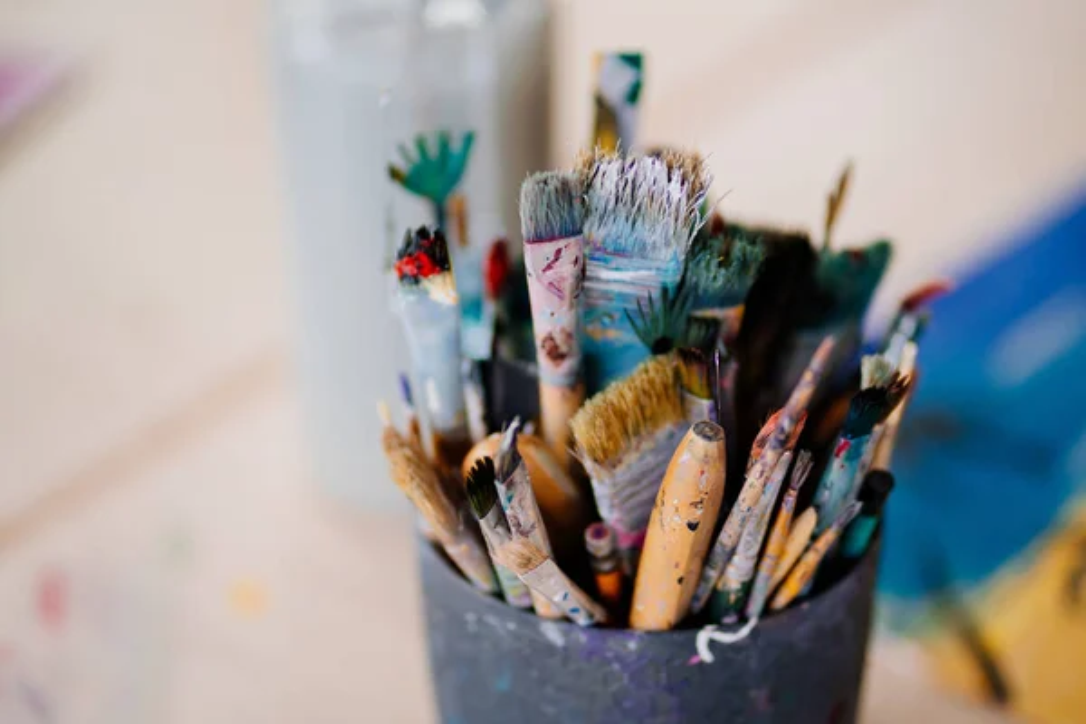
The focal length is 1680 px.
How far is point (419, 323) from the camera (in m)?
0.436
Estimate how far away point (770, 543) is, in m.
0.409
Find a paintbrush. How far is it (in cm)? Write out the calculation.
Location: (556, 295)
Edges: (552, 172), (567, 466)
Size in pixels = √((567 − 552)² + (466 − 172)²) = 294 px
Actual size ≈ 7.0 cm
Depth = focal length × actual size ÷ size in pixels = 1680 × 7.0 ÷ 294 = 40.0 cm
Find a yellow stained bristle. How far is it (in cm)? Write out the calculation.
Location: (628, 411)
Edges: (580, 451), (674, 375)
Size in pixels = √((674 − 580)² + (451 − 375)²) = 121 px
Actual size ≈ 2.9 cm
Depth = focal length × actual size ÷ size in pixels = 1680 × 2.9 ÷ 121 = 40.3 cm
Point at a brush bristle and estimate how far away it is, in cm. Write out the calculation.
Location: (645, 205)
Edges: (585, 212), (703, 200)
Size in pixels = √((703 − 585)² + (212 − 200)²) = 119 px
Actual size ≈ 2.8 cm
Depth = focal length × actual size ÷ size in pixels = 1680 × 2.8 ÷ 119 = 39.5 cm
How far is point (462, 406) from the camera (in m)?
0.452
